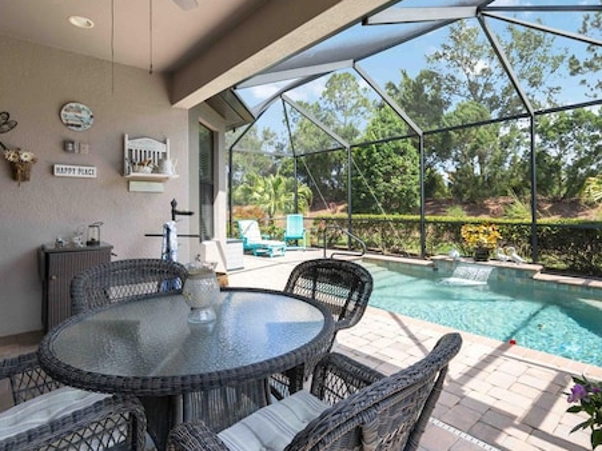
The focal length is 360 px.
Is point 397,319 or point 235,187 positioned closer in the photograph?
point 397,319

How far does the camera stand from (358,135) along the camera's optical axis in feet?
39.6

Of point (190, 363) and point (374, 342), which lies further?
point (374, 342)

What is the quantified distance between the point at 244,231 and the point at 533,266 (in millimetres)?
7026

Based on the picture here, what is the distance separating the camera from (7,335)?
377cm

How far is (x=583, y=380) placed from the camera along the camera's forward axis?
4.81 ft

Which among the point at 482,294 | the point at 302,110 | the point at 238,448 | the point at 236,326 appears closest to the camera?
the point at 238,448

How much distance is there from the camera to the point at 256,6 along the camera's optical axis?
3.02 m

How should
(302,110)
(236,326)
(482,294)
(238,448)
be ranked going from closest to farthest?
(238,448) → (236,326) → (482,294) → (302,110)

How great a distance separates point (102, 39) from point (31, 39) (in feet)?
2.37

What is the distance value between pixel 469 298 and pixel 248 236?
20.2ft

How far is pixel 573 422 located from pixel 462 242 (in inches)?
270

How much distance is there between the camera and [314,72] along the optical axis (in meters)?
6.30

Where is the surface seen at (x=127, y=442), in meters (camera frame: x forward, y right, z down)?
(1.40, -0.64, 0.79)

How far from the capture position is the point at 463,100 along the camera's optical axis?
846cm

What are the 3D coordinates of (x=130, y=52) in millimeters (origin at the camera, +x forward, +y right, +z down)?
(3953, -1897, -1932)

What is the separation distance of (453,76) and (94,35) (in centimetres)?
757

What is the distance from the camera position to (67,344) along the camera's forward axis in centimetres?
149

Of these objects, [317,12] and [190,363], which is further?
[317,12]

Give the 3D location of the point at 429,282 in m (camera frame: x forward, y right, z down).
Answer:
(7.04, 2.48, 1.08)

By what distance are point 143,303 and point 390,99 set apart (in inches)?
273

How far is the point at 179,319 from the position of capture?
5.83ft

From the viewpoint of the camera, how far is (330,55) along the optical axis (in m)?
5.76
